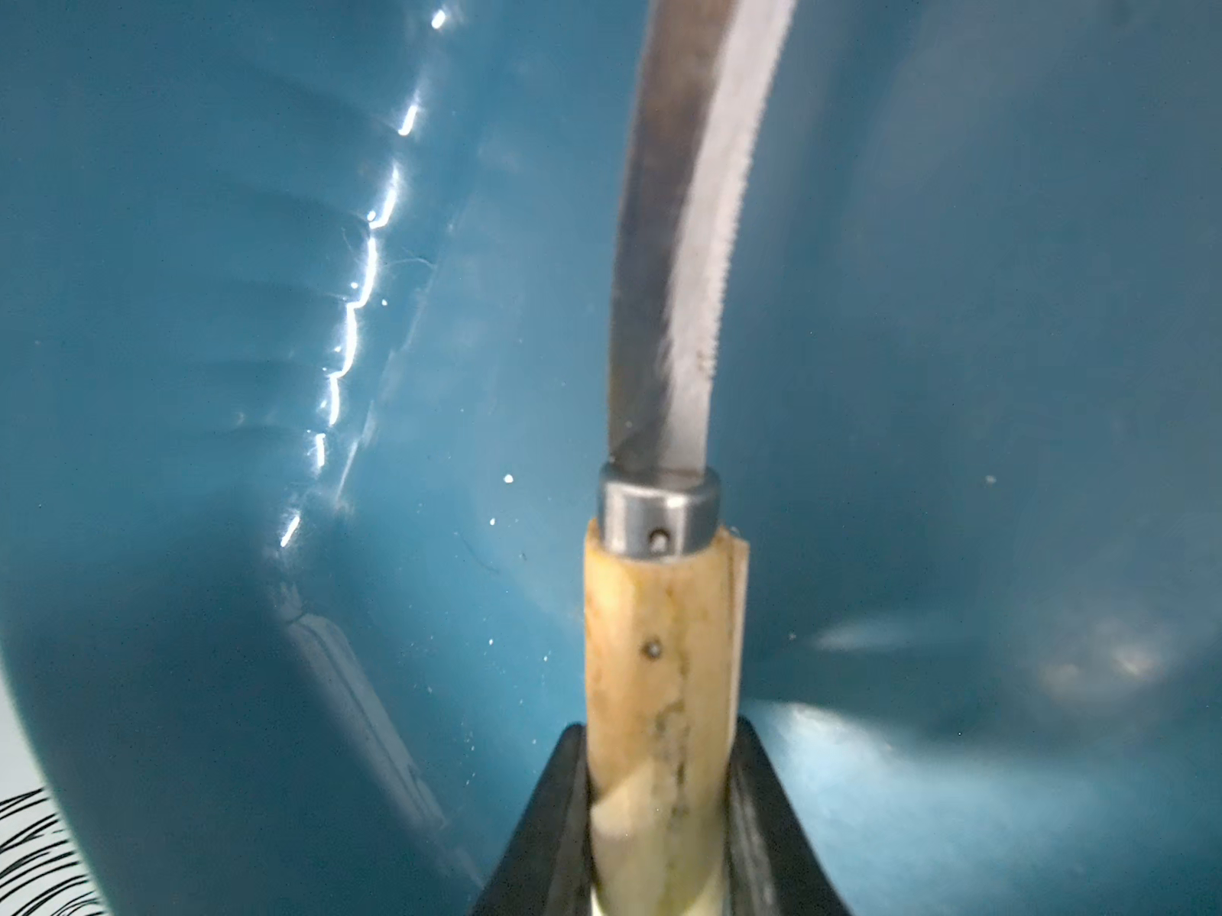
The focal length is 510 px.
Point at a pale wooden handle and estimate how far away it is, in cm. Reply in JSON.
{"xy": [663, 612], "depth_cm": 6.5}
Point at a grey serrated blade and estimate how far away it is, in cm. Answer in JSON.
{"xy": [653, 379], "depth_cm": 6.4}
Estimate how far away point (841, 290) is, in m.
0.084
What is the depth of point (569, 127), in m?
0.099
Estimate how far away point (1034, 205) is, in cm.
7.1
